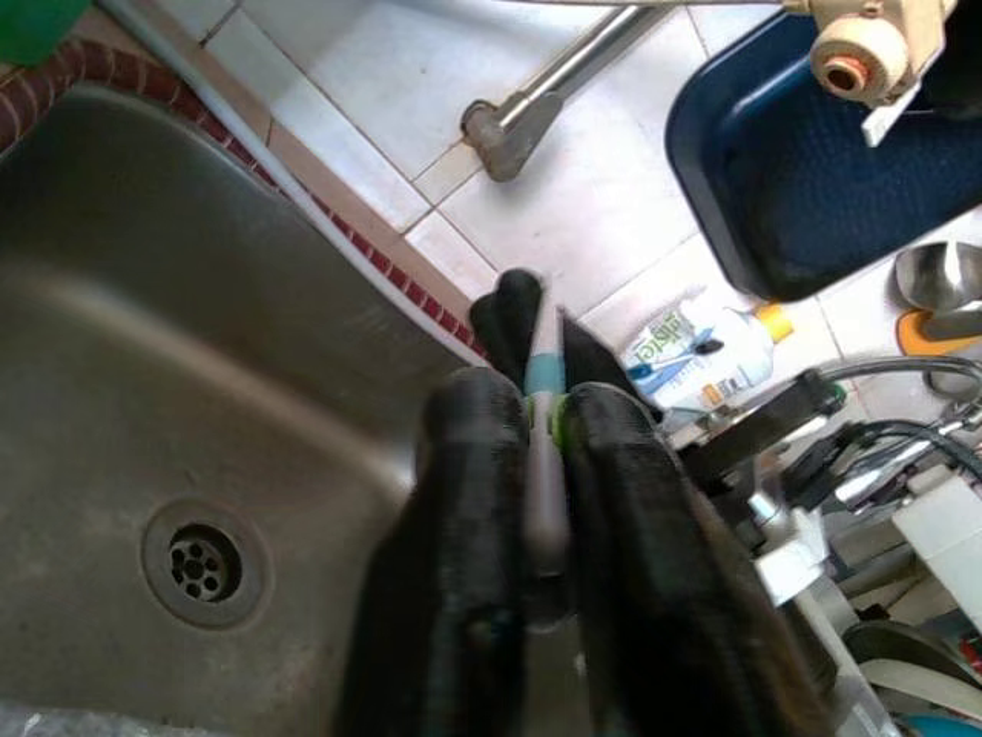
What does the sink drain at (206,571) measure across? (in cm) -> ~8.3 centimeters.
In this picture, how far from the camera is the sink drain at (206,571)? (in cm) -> ~37.9 centimeters.
